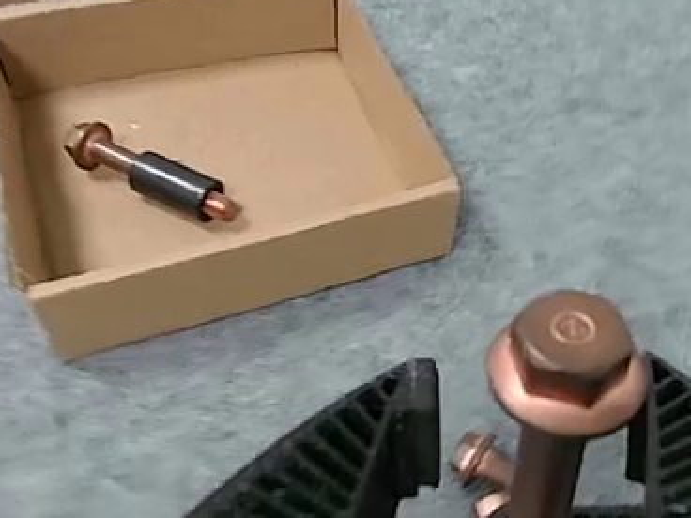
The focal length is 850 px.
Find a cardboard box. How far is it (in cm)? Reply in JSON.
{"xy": [256, 79], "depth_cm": 42.5}
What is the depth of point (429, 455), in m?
0.122
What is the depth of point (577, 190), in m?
0.400
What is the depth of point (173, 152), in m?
0.396
